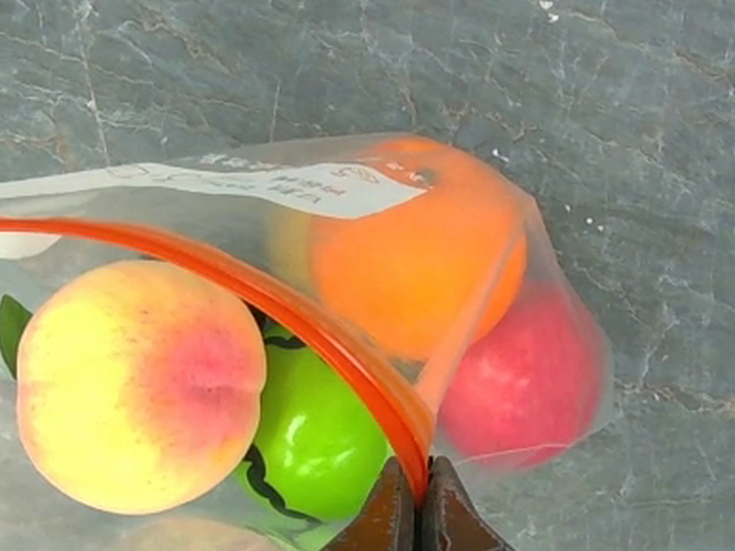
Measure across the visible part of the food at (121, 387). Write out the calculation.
Actual size ≈ 6.9 cm
Edges: (18, 387), (261, 387)
Size in pixels = 261 - 18 = 243 px
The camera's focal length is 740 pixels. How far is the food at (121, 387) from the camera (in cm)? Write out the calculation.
Distance = focal length · actual size / size in pixels = 740 · 6.9 / 243 = 21.0 cm
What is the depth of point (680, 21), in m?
0.386
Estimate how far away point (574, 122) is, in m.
0.383
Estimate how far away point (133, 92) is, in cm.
35.0
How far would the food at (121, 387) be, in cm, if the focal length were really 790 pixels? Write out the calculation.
Distance = focal length · actual size / size in pixels = 790 · 6.9 / 243 = 22.4 cm
